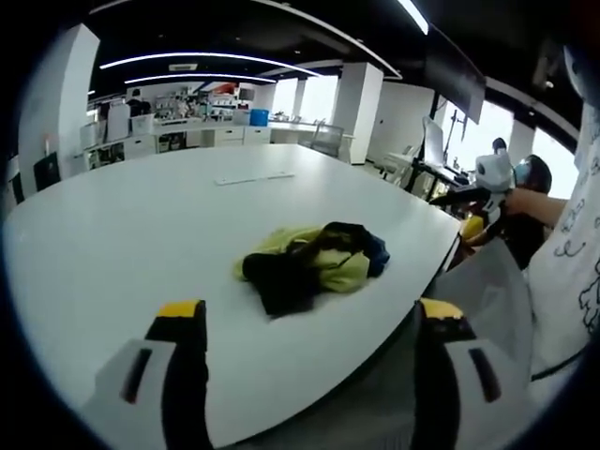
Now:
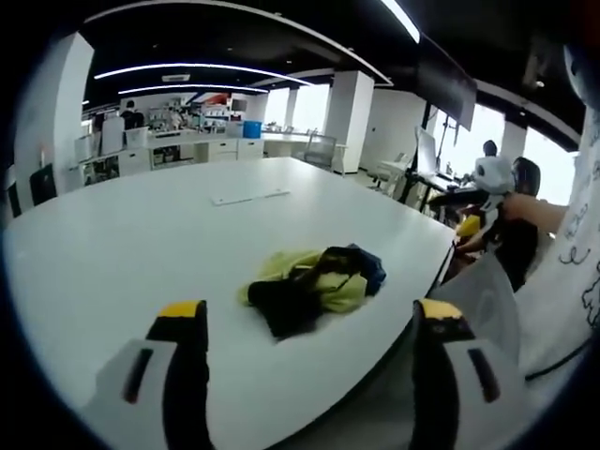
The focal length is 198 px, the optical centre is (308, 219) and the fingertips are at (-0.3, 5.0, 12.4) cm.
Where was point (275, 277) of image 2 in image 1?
[272, 250]
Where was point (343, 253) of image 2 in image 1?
[345, 229]
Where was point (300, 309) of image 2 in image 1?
[297, 287]
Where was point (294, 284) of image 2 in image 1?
[292, 258]
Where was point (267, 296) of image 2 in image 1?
[262, 271]
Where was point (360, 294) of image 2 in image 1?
[362, 274]
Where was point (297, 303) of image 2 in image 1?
[294, 280]
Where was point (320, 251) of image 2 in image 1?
[320, 227]
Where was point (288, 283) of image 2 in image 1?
[285, 257]
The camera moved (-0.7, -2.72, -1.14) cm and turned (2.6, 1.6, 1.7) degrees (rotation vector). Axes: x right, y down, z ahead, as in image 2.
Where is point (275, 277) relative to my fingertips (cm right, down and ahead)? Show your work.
Same point in image 1: (272, 250)
Lens distortion: too large to triangulate
Estimated depth ≈ 29.3 cm
Right of the camera ≈ -5.1 cm
Down from the camera ≈ 8.8 cm
From the fingertips = (right, down, depth) - fingertips = (-5.1, 8.8, 29.3) - (-0.3, 5.0, 12.4) = (-4.8, 3.8, 16.9) cm
If I closed now, would that point be between the fingertips? no
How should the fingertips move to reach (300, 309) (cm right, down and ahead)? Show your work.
Same point in image 1: (297, 287)
Lens distortion: too large to triangulate
Estimated depth ≈ 27.2 cm
Right of the camera ≈ -1.1 cm
Down from the camera ≈ 13.3 cm
From the fingertips = (right, down, depth) - fingertips = (-1.1, 13.3, 27.2) - (-0.3, 5.0, 12.4) = (-0.8, 8.3, 14.8) cm
If I closed now, would that point be between the fingertips? no
